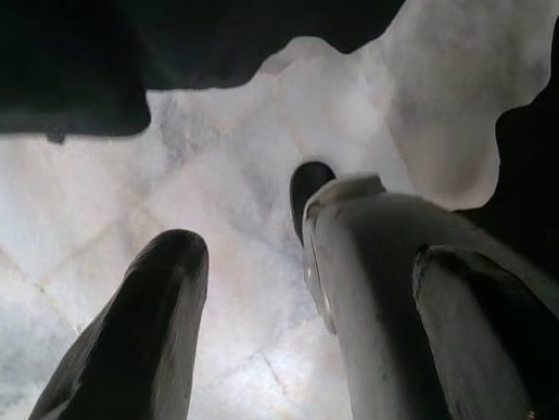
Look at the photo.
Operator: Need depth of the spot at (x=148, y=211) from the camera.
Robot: 62.3 cm
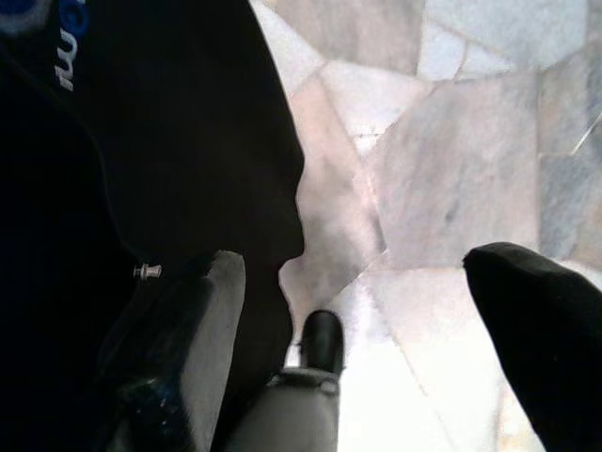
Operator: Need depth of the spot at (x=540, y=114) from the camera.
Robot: 64.2 cm
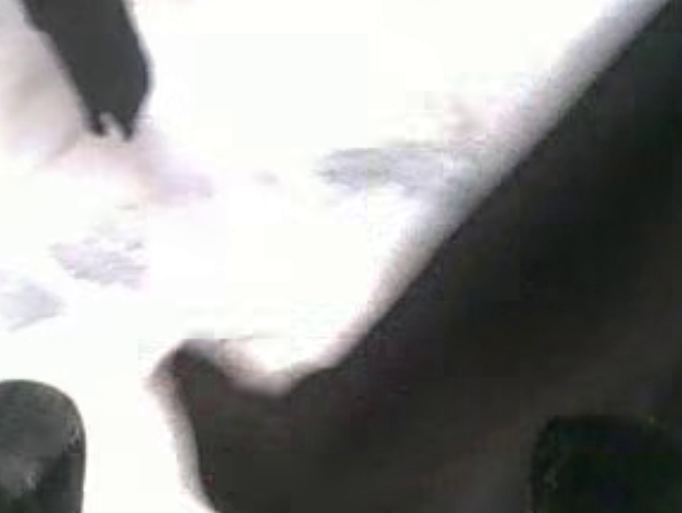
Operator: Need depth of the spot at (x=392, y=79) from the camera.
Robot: 88.7 cm
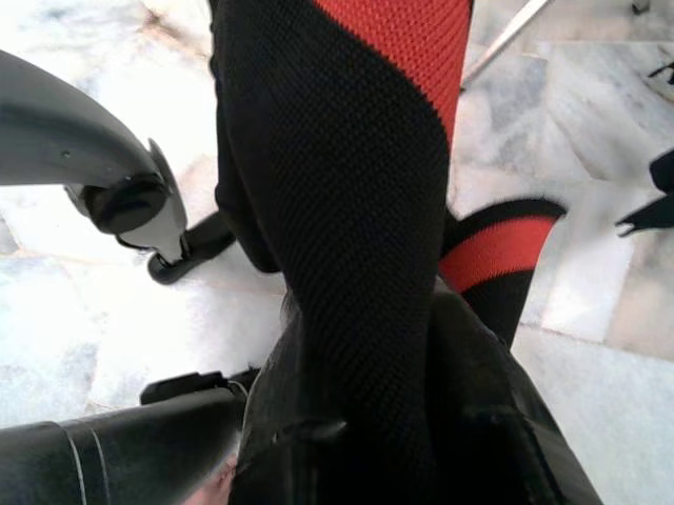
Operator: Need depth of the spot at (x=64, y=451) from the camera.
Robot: 23.3 cm
